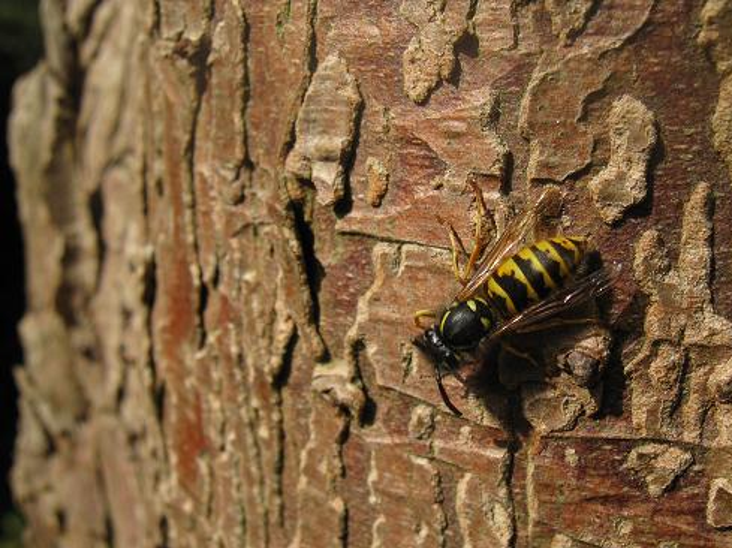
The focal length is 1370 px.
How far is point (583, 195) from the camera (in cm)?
9.7
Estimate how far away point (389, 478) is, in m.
0.109
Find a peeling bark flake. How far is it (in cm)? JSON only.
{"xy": [624, 159], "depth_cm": 9.6}
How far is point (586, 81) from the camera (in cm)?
9.5
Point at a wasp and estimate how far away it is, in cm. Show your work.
Location: (506, 289)
Edge pixels: (428, 355), (584, 238)
Span in the image = sqrt((584 - 428)^2 + (355 - 238)^2) = 195 px
Real span: about 1.5 cm
Distance = focal length * real span / span in the image = 1370 * 1.5 / 195 = 10.5 cm
